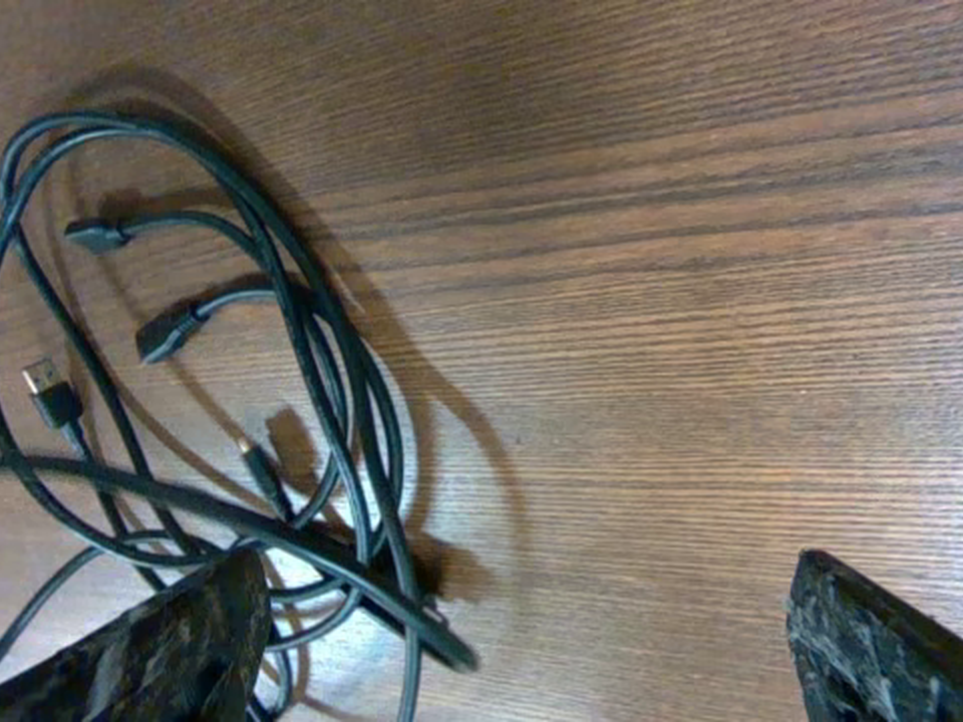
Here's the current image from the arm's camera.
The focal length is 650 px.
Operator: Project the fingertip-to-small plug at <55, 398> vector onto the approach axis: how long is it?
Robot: 199 mm.
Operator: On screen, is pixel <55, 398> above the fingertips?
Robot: Yes.
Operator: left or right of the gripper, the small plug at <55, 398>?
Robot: Left.
